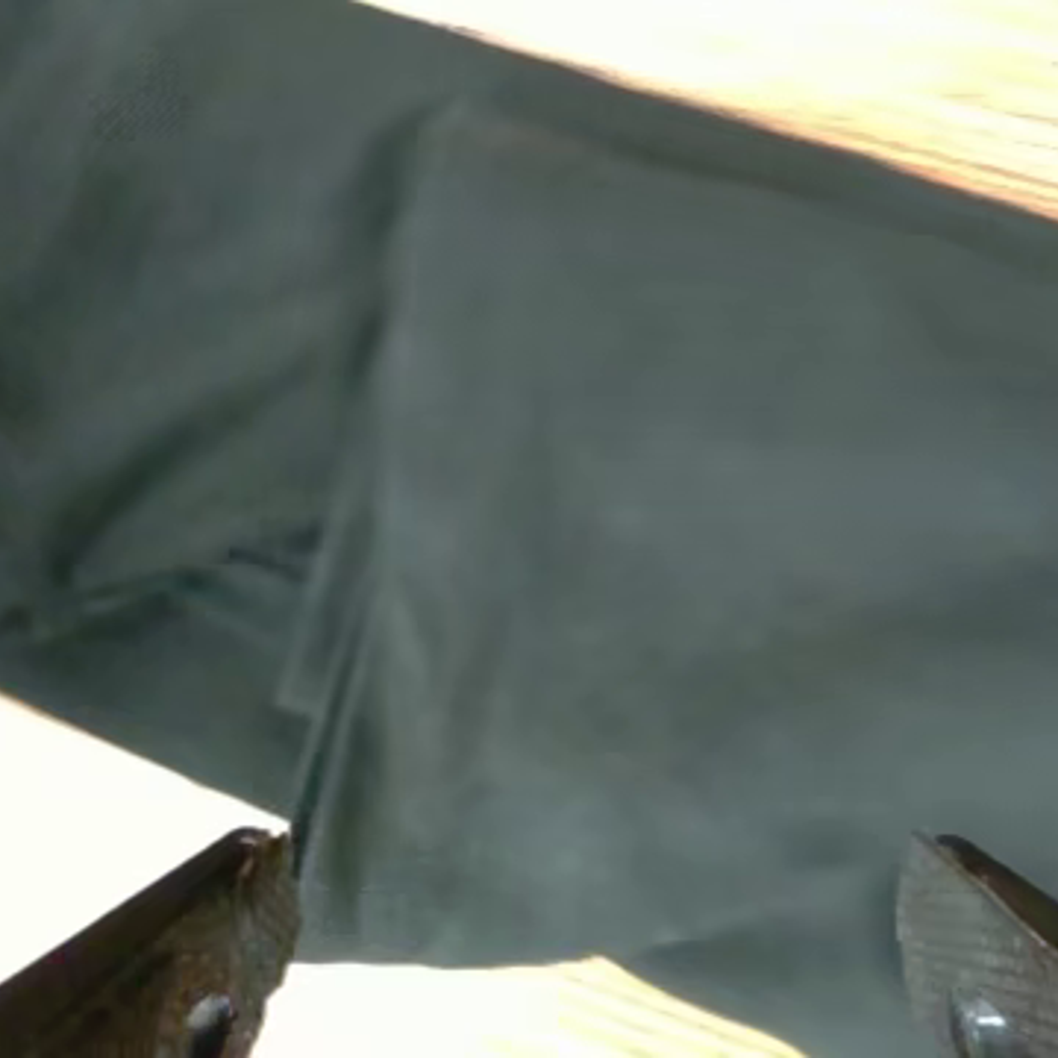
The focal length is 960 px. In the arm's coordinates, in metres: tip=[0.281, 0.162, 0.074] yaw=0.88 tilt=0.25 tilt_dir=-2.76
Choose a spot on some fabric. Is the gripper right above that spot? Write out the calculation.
Fabric: at (659, 512)
Spot straight below the gripper: (706, 569)
Gap right in the picture ≈ -0.008 m
Gap up in the picture ≈ 0.010 m
Picture right, in the arm's axes = (cos(yaw), sin(yaw)) = (cos(0.88), sin(0.88)) = (0.637, 0.771)
Picture up, in the arm's axes = (-sin(yaw), cos(yaw)) = (-0.771, 0.637)
Move = gap right * picture right + gap up * picture up = -0.008 * (0.637, 0.771) + 0.010 * (-0.771, 0.637) = (-0.013, 0.000) m
Target = tip + move = (0.281, 0.162) + (-0.013, 0.000) = (0.268, 0.162) m
Length of the move = sqrt((-0.013)^2 + 0.000^2) = 0.013 m
Lined up (within 0.02 m)? 0.013 < 0.02, so yes
